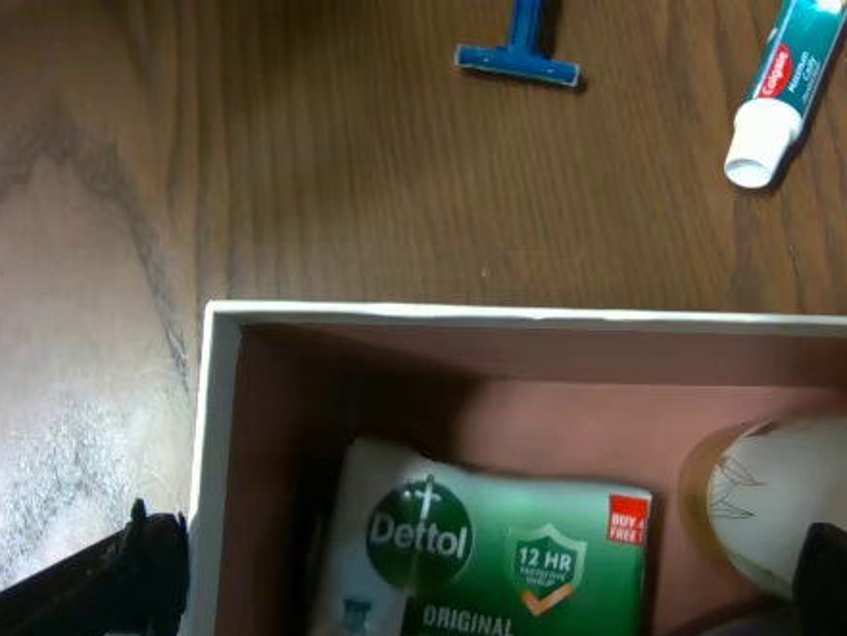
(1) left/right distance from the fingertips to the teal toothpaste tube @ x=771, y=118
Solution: 91 mm to the right.
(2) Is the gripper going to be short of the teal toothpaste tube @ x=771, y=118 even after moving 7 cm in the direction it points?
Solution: Yep.
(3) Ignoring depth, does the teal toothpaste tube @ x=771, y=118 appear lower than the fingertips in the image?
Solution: Nope.
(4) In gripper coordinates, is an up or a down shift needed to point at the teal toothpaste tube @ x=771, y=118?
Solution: Up.
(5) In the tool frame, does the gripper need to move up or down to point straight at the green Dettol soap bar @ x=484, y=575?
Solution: Down.
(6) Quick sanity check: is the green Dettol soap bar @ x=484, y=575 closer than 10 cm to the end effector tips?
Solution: Yep.
